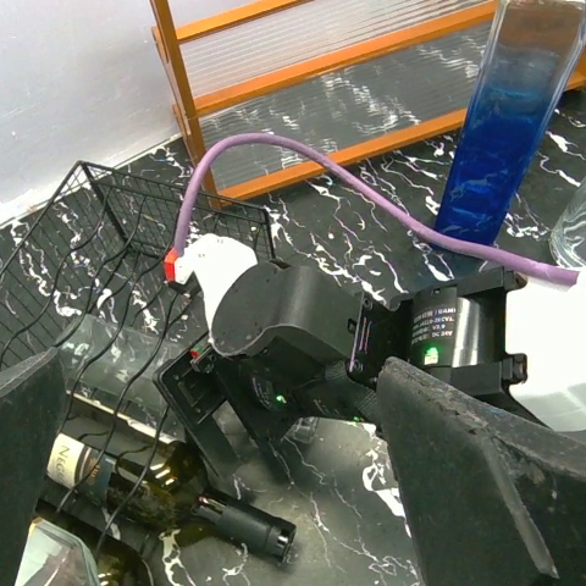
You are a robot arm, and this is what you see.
(1) If the dark bottle at pixel (115, 560) were moved to the opposite side of the gripper, would it then be to the right of the gripper from the camera's view?
Solution: yes
(2) In a left-to-right scan of the image, is the dark bottle at pixel (115, 560) met before or after the midpoint?
Solution: before
